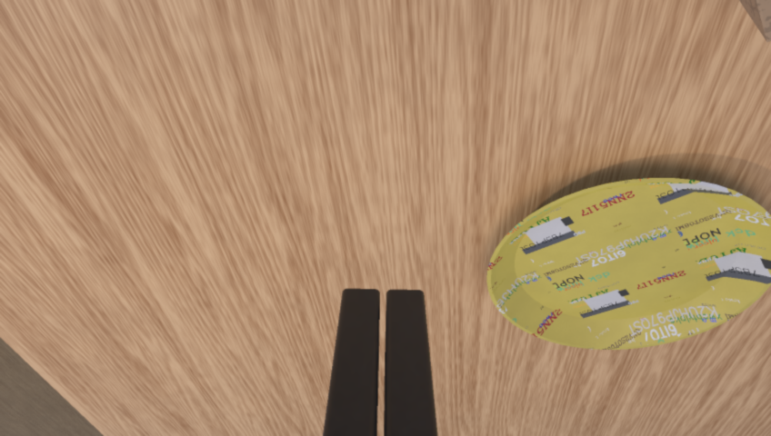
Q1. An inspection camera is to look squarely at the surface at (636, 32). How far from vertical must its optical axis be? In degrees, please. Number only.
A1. 0

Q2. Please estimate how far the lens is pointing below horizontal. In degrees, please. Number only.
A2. 43

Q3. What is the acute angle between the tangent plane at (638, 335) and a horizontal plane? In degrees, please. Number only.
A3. 41

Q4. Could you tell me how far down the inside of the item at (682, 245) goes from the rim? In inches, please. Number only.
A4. 0.6

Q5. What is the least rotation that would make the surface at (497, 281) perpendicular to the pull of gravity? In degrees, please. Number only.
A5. 42

